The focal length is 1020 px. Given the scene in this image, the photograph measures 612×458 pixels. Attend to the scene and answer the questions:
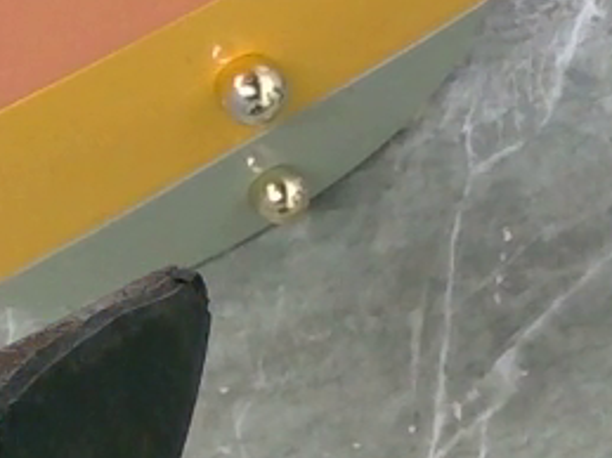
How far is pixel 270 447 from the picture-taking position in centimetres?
42.8

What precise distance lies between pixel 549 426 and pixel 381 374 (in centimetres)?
7.3

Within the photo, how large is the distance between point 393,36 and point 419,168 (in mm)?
109

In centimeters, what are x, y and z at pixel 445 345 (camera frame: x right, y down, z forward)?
(6.0, 5.0, 43.6)

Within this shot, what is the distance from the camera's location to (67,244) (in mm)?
365

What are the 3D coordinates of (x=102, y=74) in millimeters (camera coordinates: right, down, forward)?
(-55, -44, 303)

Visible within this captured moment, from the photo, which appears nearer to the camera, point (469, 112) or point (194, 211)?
point (194, 211)

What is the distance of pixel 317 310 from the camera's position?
449 mm

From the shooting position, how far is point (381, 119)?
0.42m

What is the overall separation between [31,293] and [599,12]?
296mm

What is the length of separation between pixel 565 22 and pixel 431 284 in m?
0.16

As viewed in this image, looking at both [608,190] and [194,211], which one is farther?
[608,190]

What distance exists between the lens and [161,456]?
14.0cm

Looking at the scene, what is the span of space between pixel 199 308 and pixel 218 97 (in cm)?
19.3

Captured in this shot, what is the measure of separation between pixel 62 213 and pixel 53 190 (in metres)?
0.02

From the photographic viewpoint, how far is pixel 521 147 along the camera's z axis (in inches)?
18.52

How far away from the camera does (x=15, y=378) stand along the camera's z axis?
108mm

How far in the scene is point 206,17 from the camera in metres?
0.31

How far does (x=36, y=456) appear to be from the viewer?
4.25 inches

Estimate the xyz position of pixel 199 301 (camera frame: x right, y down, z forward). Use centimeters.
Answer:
(-1.5, 1.0, 15.7)
